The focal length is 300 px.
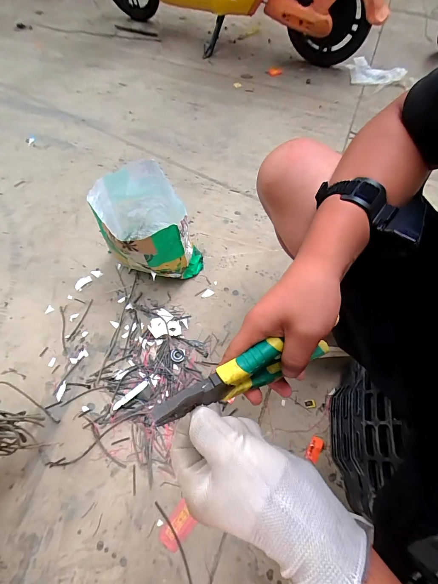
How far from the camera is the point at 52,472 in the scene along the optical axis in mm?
625

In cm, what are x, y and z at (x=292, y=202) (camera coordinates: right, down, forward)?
(9.7, -11.9, 39.5)

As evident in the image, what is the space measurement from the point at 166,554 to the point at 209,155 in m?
1.170

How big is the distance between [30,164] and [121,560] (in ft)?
4.008

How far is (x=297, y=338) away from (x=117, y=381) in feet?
1.926

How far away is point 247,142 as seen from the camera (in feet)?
3.824

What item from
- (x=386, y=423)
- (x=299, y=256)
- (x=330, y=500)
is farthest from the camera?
(x=386, y=423)

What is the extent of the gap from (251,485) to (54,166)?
125.3 cm

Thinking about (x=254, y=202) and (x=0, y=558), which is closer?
(x=0, y=558)

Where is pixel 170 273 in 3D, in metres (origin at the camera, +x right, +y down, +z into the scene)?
(-0.123, -0.046, 0.761)

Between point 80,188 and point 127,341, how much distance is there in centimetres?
61.9

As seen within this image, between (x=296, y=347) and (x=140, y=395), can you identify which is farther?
(x=140, y=395)

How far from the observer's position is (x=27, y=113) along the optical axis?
128.3cm

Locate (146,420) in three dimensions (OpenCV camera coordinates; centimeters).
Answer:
(-16.3, 29.0, 66.7)

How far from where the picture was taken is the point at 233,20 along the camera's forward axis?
1.602 meters

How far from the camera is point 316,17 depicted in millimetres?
1252

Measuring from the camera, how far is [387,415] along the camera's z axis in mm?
507

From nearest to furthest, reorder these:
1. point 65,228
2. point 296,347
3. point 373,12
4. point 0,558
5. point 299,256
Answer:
point 296,347 → point 299,256 → point 0,558 → point 65,228 → point 373,12

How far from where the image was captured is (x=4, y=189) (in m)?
1.039

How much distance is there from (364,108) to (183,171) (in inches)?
32.69

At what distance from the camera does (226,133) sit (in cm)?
119.0

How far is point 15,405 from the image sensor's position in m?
0.696

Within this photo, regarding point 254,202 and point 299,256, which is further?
point 254,202
